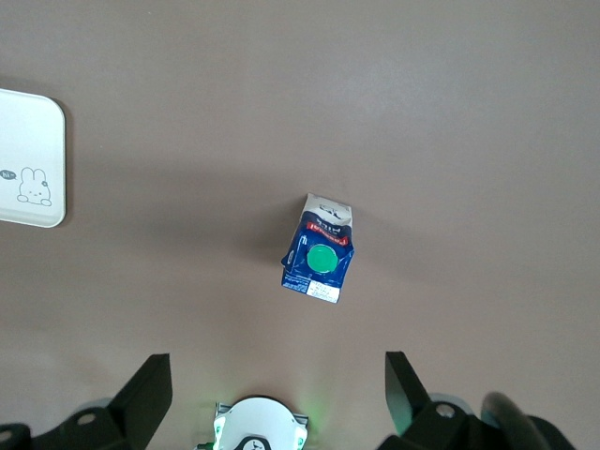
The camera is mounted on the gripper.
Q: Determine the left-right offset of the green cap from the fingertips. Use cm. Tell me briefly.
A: Something like 3.6 centimetres right.
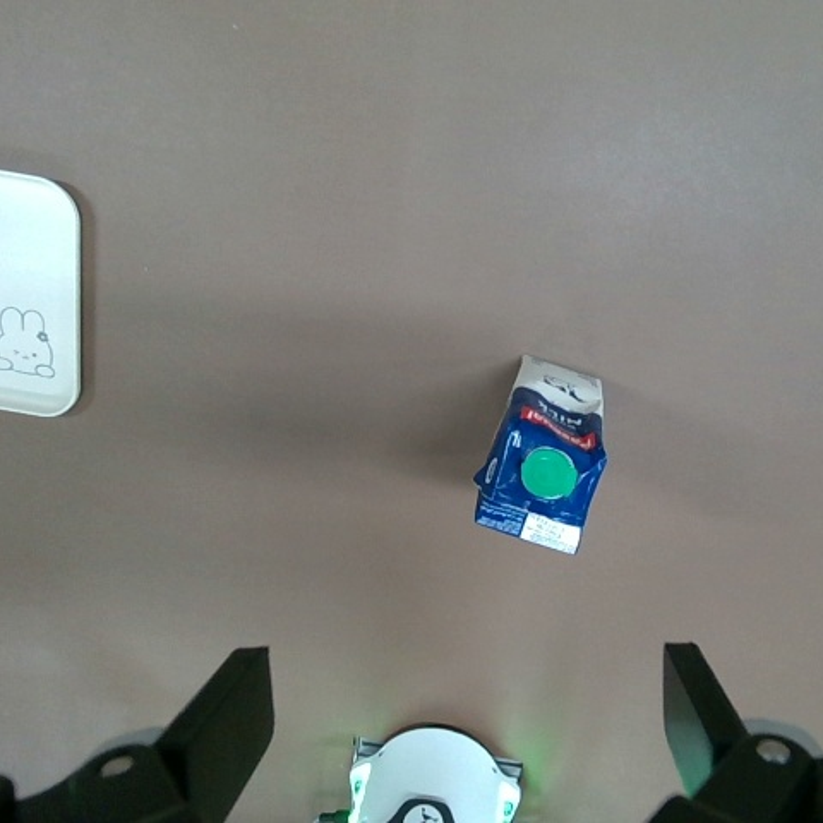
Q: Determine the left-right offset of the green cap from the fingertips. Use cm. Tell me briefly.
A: Something like 3.8 centimetres right.
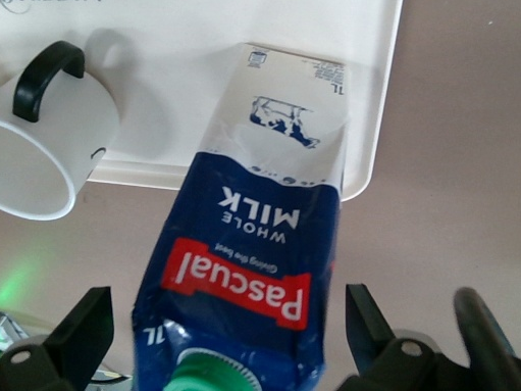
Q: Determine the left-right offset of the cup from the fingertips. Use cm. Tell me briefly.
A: Something like 16.2 centimetres left.
